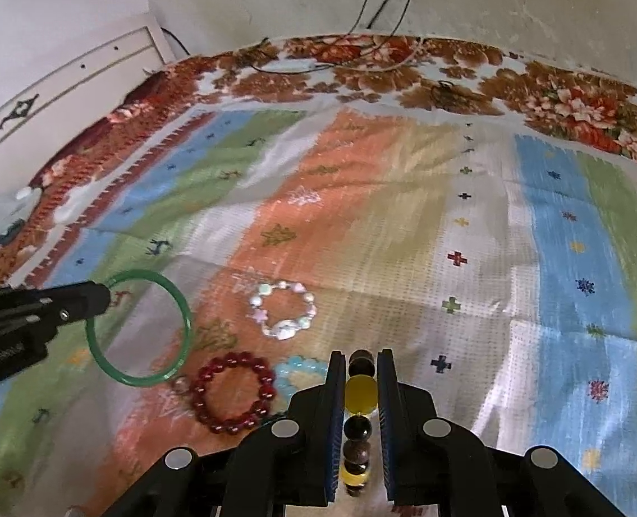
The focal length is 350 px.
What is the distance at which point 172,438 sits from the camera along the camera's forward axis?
0.227 m

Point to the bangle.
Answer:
(187, 318)

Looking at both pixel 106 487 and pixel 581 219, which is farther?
pixel 581 219

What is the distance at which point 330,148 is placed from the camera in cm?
50.2

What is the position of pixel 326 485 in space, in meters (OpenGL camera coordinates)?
(0.000, -0.046, -0.060)

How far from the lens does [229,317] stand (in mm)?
309

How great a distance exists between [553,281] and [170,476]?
13.37 inches

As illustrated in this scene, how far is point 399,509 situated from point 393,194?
33.8 cm

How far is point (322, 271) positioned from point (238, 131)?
0.401 meters

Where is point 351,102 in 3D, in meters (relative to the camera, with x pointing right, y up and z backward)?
(0.057, 0.308, -0.632)

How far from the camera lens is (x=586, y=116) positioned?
53.2 cm

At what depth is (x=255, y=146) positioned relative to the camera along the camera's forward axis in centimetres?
54.2

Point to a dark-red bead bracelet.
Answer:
(233, 360)

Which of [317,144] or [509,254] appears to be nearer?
[509,254]

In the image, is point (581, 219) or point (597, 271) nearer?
point (597, 271)

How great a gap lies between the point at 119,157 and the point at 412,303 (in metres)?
0.666

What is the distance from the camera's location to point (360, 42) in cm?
81.6

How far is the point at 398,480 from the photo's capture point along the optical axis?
6.0 centimetres

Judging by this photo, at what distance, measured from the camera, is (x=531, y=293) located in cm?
27.2

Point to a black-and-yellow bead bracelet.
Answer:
[360, 391]
